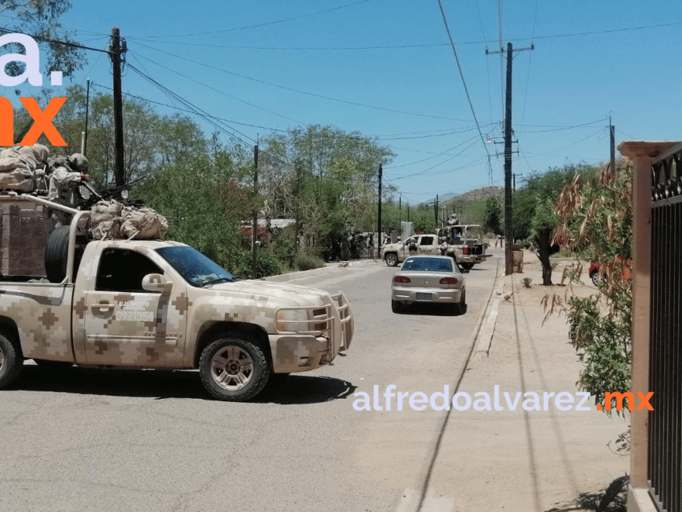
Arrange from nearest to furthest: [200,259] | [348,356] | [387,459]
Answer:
[387,459] → [200,259] → [348,356]

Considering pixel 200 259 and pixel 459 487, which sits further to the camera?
pixel 200 259

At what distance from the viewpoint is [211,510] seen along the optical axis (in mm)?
5379

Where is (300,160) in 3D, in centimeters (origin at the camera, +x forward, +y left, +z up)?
(6209, 309, 720)

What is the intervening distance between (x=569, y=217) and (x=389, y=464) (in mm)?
2427

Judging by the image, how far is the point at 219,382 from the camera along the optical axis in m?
8.72

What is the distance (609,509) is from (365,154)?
65.6 meters

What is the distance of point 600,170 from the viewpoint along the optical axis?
5834 mm

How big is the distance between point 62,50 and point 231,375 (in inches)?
1289

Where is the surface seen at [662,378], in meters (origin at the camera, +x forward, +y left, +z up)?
(4.62, -1.77, -0.68)

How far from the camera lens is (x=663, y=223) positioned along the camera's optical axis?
179 inches

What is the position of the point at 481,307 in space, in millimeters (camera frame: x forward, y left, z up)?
(21863, -3695, -1364)

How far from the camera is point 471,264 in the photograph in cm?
4358

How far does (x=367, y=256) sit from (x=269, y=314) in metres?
56.3

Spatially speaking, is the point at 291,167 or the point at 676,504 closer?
the point at 676,504

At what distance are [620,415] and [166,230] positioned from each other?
5.57 meters

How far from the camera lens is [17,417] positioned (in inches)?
310

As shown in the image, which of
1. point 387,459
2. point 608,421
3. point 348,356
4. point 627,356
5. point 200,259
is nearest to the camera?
point 627,356

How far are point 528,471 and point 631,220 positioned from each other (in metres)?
2.22

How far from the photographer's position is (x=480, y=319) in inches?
730

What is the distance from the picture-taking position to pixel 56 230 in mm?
9367

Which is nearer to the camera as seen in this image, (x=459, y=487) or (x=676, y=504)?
(x=676, y=504)

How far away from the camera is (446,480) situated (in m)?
6.26
